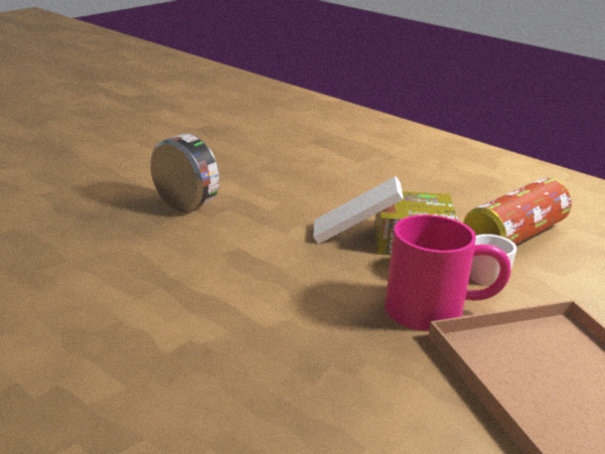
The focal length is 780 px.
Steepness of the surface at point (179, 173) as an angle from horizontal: 90°
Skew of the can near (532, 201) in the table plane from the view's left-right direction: 43°
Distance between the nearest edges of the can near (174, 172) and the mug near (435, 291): 9.4 inches
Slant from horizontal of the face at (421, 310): 90°
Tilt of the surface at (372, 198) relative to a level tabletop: 35°
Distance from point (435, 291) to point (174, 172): 13.2 inches
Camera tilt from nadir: 63°
